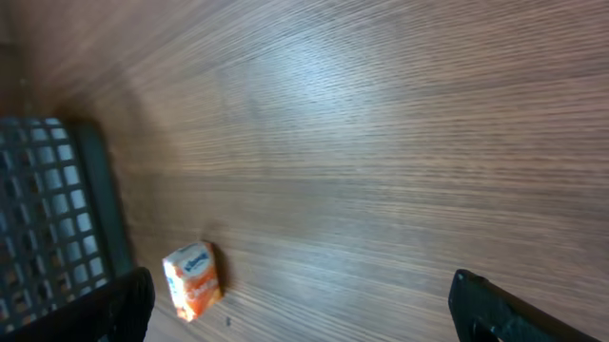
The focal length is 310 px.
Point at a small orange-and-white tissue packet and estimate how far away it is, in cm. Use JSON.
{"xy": [188, 265], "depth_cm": 32.5}
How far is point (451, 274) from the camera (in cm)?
19.8
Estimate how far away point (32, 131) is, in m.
0.41
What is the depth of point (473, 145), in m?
0.17
